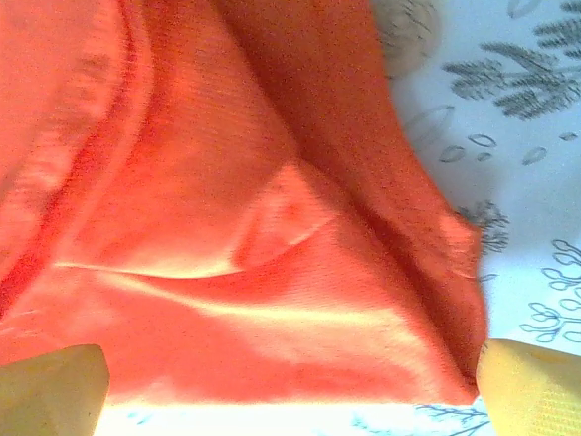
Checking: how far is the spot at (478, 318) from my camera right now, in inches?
The depth is 4.8 inches.

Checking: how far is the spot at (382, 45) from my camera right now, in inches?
The depth is 4.4 inches.

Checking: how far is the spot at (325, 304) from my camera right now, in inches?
The depth is 4.7 inches.

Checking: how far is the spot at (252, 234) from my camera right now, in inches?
The depth is 4.6 inches.

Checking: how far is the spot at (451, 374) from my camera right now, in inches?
The depth is 4.9 inches.

